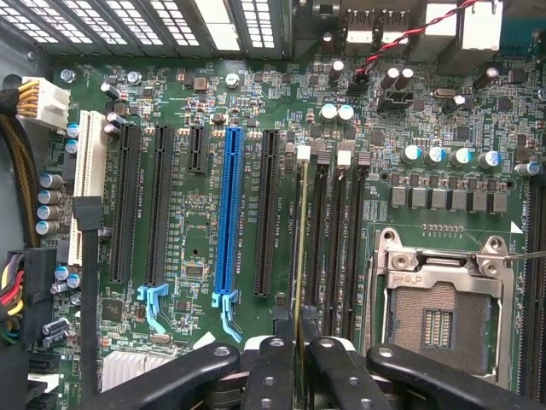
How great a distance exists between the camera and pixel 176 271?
0.631 ft

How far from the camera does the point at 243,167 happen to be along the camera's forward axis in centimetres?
19.0

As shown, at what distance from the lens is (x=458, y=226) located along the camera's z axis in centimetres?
18.0

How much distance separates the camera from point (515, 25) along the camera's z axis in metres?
0.169

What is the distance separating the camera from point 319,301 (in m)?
0.183

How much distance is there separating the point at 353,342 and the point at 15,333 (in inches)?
7.03

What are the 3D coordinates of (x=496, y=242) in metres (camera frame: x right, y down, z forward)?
(0.121, 0.018, 0.179)

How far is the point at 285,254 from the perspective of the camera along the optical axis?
187 mm

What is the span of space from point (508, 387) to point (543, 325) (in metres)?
0.038

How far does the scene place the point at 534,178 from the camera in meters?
0.174

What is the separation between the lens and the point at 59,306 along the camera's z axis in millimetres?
197

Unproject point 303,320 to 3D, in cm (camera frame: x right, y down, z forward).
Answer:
(1.3, 4.5, 13.7)

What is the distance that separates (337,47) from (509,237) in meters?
0.139

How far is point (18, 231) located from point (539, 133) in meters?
0.296

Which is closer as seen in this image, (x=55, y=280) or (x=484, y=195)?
(x=484, y=195)

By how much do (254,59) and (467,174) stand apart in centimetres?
13.4

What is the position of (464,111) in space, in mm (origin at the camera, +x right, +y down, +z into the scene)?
(105, -53, 182)

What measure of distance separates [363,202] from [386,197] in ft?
0.043

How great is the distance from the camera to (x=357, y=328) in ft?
0.595

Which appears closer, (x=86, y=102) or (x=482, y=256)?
(x=482, y=256)

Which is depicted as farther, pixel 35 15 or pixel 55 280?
pixel 55 280
